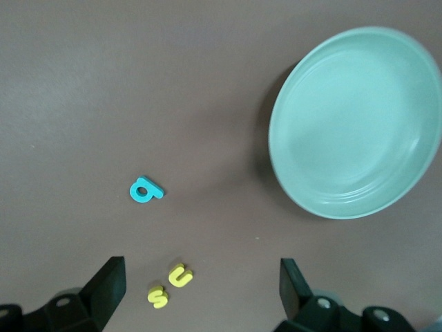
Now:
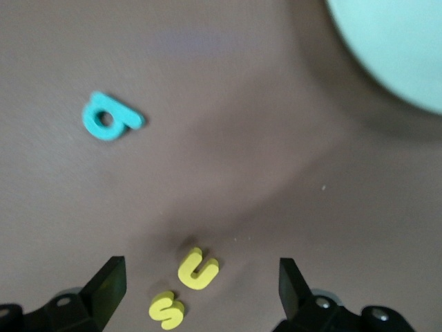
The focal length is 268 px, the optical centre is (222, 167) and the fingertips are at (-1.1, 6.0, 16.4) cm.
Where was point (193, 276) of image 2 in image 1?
[177, 279]
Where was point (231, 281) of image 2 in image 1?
[198, 285]
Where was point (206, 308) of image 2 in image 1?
[181, 298]
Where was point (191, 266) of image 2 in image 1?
[177, 273]
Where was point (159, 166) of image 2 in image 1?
[168, 218]
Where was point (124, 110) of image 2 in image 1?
[154, 187]
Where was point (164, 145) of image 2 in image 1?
[173, 207]
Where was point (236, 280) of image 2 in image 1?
[201, 283]
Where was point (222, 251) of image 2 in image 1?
[195, 266]
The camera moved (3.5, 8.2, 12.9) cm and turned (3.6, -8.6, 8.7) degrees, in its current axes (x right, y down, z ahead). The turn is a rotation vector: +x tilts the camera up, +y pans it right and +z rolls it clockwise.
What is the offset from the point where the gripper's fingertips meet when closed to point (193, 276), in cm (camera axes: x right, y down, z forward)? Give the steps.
Match in image 1: (177, 279)
Lens distortion: small
With the camera's turn undone = (177, 279) rotated by (-3.6, 8.6, -8.7) degrees = (236, 301)
Disparity in x = 236 − 193 = 43 px
Pixels from centre = 236 − 222 = 14 px
Depth = (focal length × move right − pixels from centre × move ahead) ÷ disparity = (268 × 3.5 − 14 × 12.9) ÷ 43 = (938 − 180.6) ÷ 43 = 757.4 ÷ 43 = 17.6 cm
Right of the camera = (x − centre x) × depth ÷ focal length = (193 − 222) × 17.6 ÷ 268 = -1.9 cm
Down from the camera = (y − centre y) × depth ÷ focal length = (276 − 167) × 17.6 ÷ 268 = 7.2 cm
Offset = (right, down, depth) − fingertips = (-1.9, 7.2, 17.6) − (-1.1, 6.0, 16.4) = (-0.8, 1.2, 1.2) cm
Would the fingertips close on that exact spot? maybe
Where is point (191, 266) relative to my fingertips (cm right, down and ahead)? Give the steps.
Match in image 1: (177, 273)
Lens distortion: small
With the camera's turn undone = (177, 273) rotated by (-3.6, 8.6, -8.7) degrees = (235, 295)
Disparity in x = 235 − 191 = 44 px
Pixels from centre = 235 − 222 = 13 px
Depth = (focal length × move right − pixels from centre × move ahead) ÷ disparity = (268 × 3.5 − 13 × 12.9) ÷ 44 = (938 − 167.7) ÷ 44 = 770.3 ÷ 44 = 17.5 cm
Right of the camera = (x − centre x) × depth ÷ focal length = (191 − 222) × 17.5 ÷ 268 = -2.0 cm
Down from the camera = (y − centre y) × depth ÷ focal length = (266 − 167) × 17.5 ÷ 268 = 6.5 cm
Offset = (right, down, depth) − fingertips = (-2.0, 6.5, 17.5) − (-1.1, 6.0, 16.4) = (-0.9, 0.5, 1.1) cm
Would the fingertips close on that exact spot? maybe
